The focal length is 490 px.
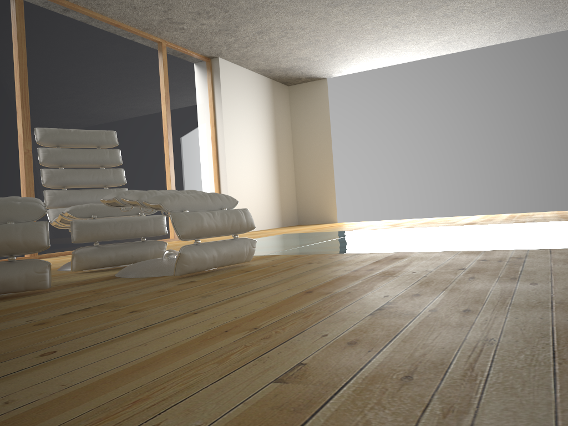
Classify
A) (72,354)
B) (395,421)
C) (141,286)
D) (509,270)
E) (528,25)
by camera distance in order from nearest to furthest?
(395,421), (72,354), (509,270), (141,286), (528,25)

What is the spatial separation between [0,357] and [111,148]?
4351 mm

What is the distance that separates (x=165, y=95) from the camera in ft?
19.5

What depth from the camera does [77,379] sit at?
0.88 m

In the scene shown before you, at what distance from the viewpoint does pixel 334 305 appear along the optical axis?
54.2 inches

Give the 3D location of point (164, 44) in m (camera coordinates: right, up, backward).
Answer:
(-1.46, 1.88, -6.00)

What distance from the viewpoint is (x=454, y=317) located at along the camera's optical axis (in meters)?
1.14

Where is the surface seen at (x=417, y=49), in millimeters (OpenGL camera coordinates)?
(1929, 2140, -7081)

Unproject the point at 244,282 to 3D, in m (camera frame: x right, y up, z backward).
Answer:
(-0.16, -0.34, -1.95)

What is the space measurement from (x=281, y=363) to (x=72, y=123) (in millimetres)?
4483

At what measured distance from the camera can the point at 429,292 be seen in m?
1.48

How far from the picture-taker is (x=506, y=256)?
220 cm

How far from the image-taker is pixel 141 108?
5591 mm

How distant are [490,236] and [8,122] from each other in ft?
12.9

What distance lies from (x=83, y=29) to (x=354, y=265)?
4105 millimetres

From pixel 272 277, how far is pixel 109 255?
4.05ft

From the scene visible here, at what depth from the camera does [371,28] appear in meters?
6.10

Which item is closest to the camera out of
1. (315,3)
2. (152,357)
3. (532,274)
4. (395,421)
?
(395,421)

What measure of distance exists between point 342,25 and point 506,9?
1.92 meters

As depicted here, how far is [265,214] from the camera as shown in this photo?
7.63 metres

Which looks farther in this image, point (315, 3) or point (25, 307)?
point (315, 3)

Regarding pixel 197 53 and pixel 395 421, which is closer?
pixel 395 421

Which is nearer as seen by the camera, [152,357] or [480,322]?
[152,357]
